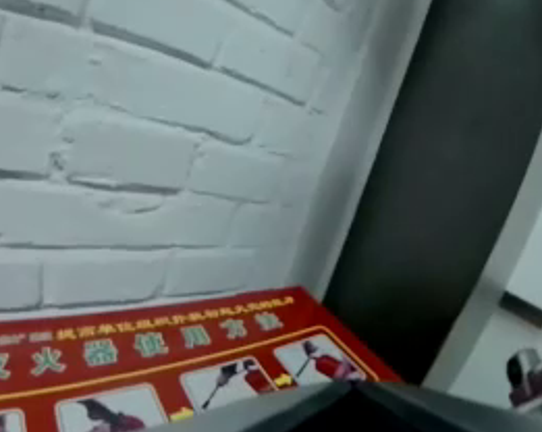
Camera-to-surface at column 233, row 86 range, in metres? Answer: Measured from the camera, the surface at column 233, row 86 is 0.305 metres away.
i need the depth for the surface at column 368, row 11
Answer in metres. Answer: Relative to the camera, the surface at column 368, row 11 sits at a depth of 0.354 metres.
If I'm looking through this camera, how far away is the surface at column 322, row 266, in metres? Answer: The distance from the camera to the surface at column 322, row 266 comes out to 0.472 metres.
